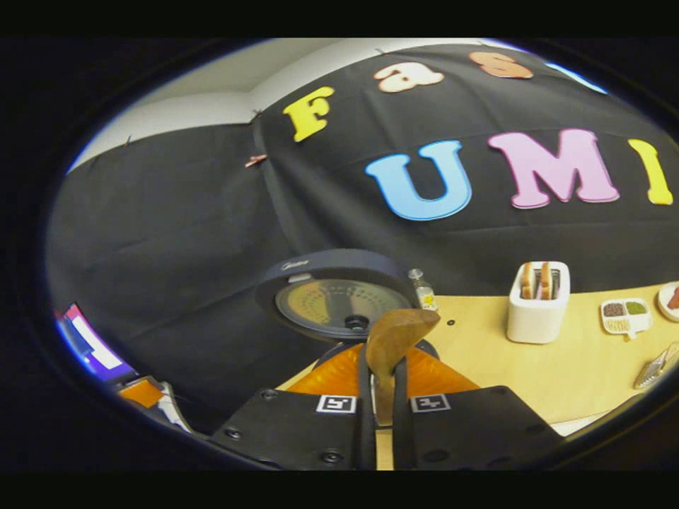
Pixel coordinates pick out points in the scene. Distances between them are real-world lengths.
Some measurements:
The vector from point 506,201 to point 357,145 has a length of 55.3 centimeters.
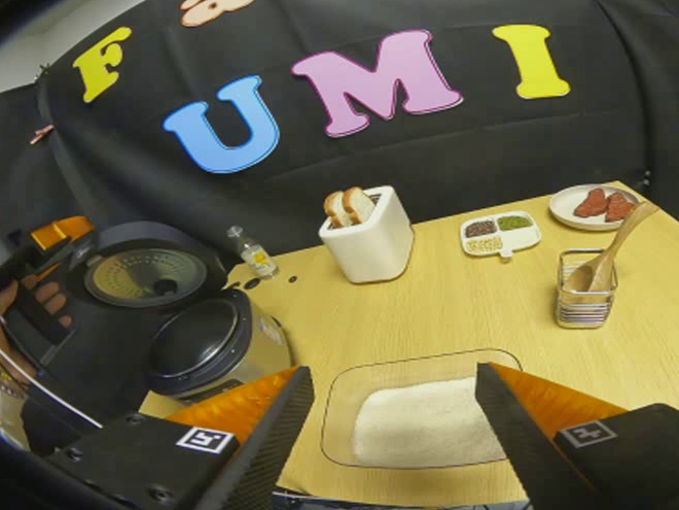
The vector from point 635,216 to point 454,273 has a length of 37.1 centimeters.
